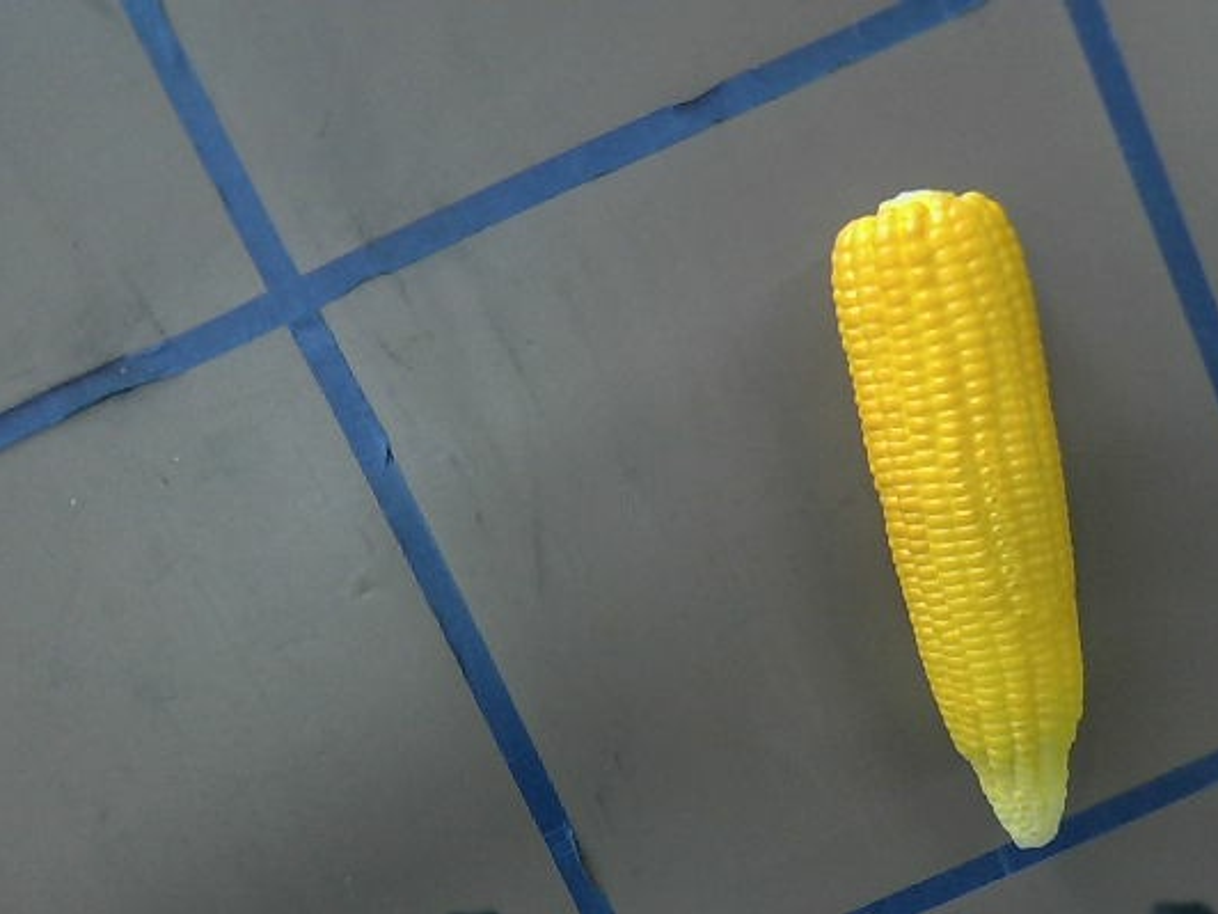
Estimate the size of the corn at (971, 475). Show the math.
Actual size ≈ 18.1 cm
Endpoints: (910, 192), (1050, 837)
Apparent size = √((1050 - 910)² + (837 - 192)²) = 660 px
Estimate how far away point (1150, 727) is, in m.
0.326
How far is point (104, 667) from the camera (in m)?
0.313
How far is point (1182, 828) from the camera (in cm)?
33.0
